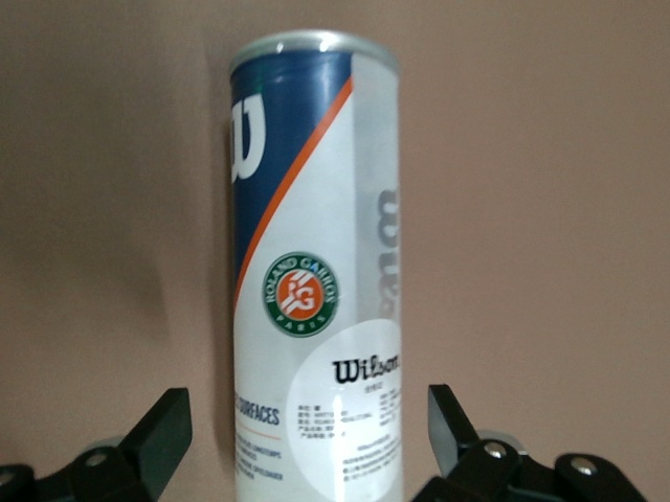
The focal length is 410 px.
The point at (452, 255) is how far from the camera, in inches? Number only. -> 9.5
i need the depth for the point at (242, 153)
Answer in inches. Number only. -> 6.3
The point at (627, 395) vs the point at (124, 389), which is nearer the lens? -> point at (124, 389)
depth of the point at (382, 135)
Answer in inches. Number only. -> 6.3
